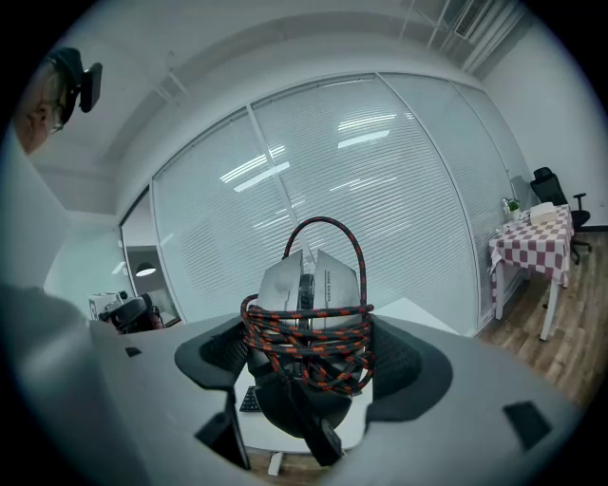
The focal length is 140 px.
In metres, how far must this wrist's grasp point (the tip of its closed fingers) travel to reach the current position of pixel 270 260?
0.74

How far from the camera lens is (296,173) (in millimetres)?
822

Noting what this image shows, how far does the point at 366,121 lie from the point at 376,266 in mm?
1004

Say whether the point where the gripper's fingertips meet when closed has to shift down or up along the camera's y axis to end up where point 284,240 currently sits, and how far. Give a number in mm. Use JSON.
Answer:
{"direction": "up", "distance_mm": 70}

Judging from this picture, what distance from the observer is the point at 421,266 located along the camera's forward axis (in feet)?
2.49

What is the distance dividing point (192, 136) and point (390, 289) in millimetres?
1927

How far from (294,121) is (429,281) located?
4.696 ft

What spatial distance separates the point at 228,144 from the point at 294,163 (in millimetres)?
559

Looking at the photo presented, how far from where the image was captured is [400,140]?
758 mm

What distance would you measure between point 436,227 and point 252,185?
1.23 m

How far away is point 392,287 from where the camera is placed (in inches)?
30.27

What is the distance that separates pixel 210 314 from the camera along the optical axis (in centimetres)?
84.4

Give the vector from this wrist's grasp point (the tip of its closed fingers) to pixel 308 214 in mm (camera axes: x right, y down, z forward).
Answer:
(27, -219, 710)

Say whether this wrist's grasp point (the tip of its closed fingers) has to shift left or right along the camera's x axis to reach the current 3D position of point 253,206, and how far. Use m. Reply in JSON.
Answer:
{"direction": "left", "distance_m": 0.311}

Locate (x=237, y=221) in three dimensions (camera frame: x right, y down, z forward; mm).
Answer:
(-426, -138, 844)

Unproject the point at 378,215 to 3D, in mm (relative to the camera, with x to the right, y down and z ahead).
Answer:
(439, -166, 791)

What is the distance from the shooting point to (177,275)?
881 mm

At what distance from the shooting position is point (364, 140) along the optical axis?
2.591ft

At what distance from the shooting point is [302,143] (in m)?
0.83

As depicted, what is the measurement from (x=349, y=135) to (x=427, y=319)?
112.4 cm

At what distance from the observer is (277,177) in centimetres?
81.9

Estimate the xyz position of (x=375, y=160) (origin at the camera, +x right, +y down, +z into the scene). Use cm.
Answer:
(45.2, -53.0, 78.6)
